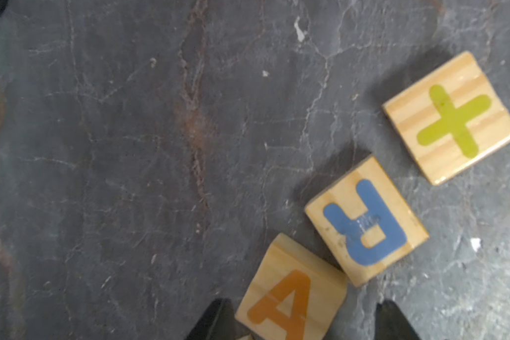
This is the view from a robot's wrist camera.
(1) Would a leftward swipe starting at the cube at (x=295, y=294), as seen by the camera, head toward the yellow plus?
Solution: no
(2) True or false: from the camera, it is false that the yellow plus is right of the cube at (x=295, y=294)?
Solution: false
